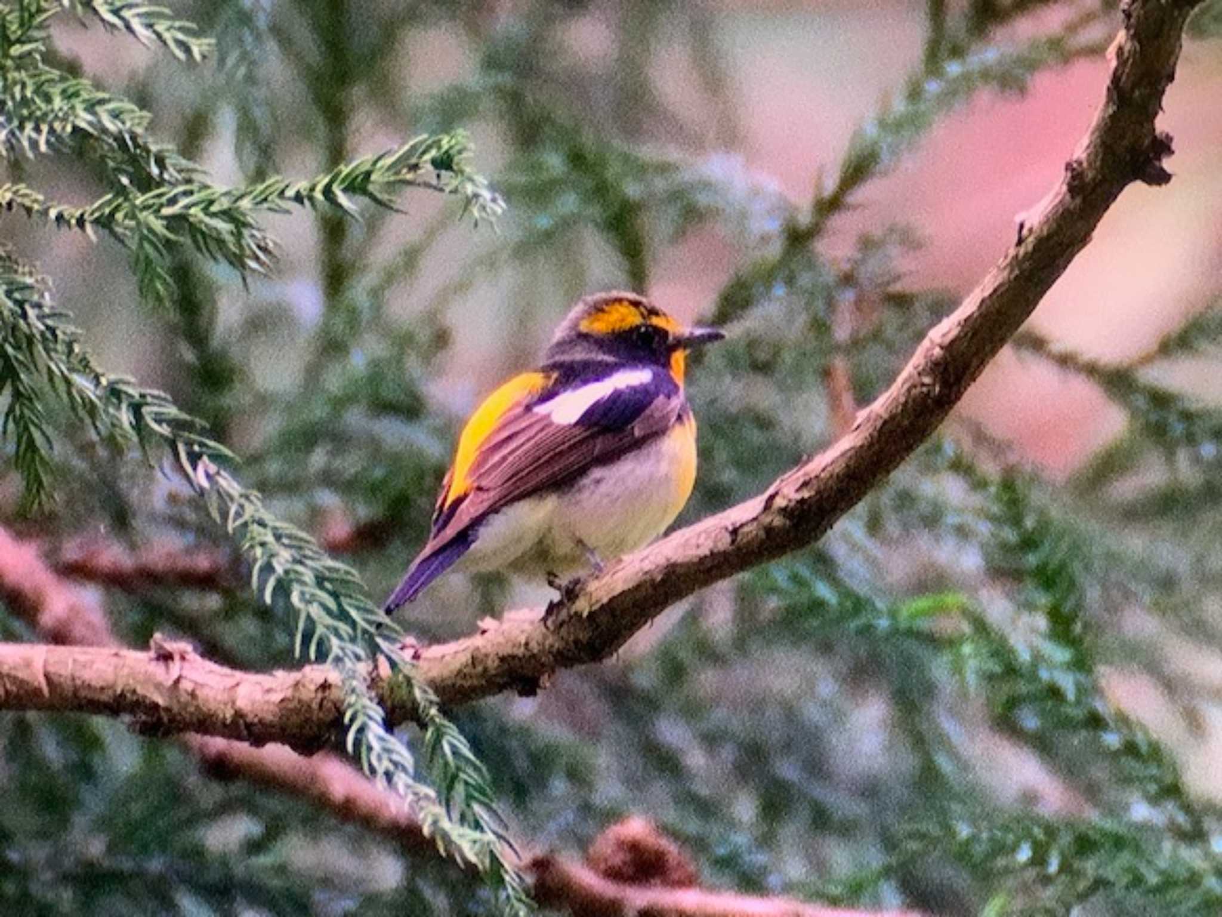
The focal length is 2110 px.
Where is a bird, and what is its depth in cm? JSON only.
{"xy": [572, 452], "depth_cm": 56.2}
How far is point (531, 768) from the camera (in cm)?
59.1
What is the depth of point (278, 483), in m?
0.63
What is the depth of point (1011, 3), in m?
0.67
